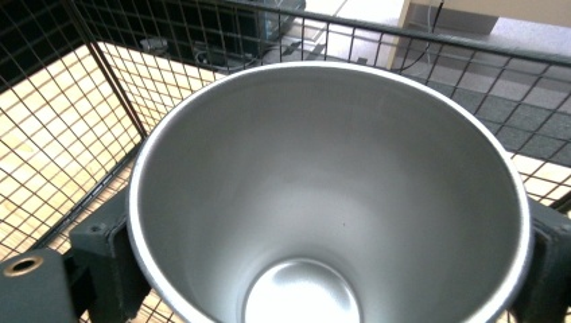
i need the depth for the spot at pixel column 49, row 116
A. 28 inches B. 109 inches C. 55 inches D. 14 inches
D.
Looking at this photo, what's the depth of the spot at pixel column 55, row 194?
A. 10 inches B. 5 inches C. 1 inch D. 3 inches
A.
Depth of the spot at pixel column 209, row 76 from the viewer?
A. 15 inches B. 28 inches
A.
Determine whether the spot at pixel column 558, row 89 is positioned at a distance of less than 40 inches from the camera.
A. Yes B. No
B.
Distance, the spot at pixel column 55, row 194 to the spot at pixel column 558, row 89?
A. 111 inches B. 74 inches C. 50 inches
B.
